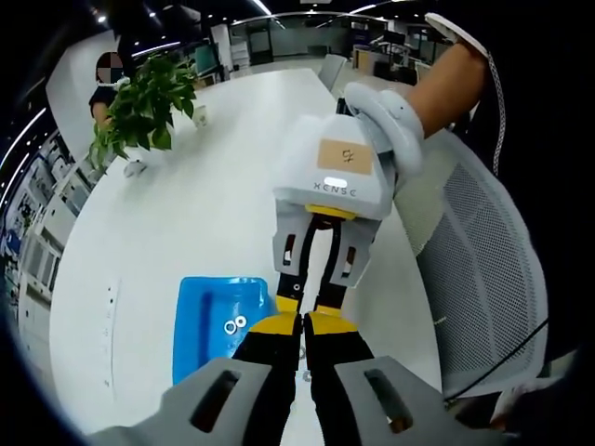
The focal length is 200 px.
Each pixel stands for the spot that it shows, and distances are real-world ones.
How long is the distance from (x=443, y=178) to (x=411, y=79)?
5.120 m

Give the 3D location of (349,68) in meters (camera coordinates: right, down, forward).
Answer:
(1.334, -4.409, 4.145)

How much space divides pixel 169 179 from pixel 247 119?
1.118ft

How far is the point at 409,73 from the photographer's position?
3.187 meters

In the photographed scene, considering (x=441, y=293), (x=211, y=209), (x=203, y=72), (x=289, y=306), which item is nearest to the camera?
(x=289, y=306)

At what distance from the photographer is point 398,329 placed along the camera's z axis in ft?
0.699

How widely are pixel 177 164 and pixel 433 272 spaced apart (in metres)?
0.695

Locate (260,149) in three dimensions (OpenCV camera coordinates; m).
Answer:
(-0.105, -0.192, 0.470)

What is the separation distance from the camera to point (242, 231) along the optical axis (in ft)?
1.062

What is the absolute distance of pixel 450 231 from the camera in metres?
0.264

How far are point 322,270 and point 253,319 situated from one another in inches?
4.67

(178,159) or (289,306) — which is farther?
(178,159)

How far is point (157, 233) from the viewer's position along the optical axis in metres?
0.335

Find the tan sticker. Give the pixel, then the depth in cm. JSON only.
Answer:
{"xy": [344, 153], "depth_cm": 8.8}

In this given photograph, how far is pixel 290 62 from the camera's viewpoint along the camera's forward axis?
415.5 cm

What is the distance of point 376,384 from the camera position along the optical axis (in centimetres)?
4.6

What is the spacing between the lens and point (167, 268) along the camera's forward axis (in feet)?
0.942

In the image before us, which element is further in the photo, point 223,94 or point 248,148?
point 223,94
